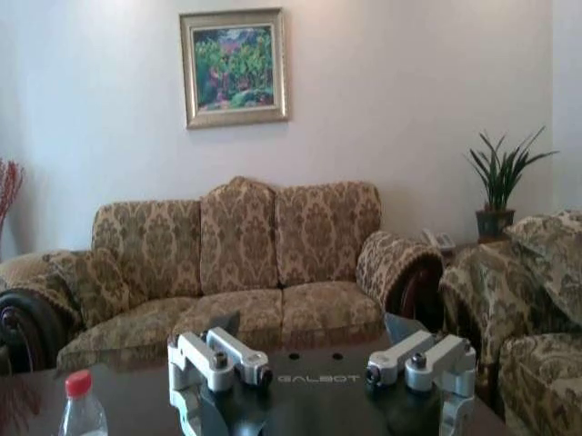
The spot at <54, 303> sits 1.5 m from the camera.
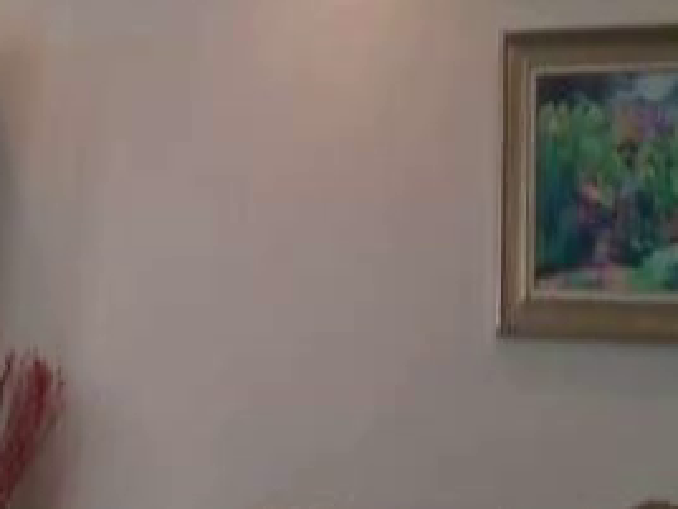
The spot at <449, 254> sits 2.3 m from the camera.
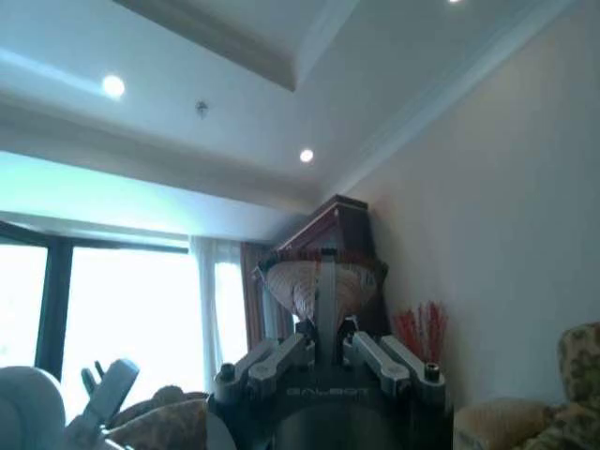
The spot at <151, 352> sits 3.2 m from the camera.
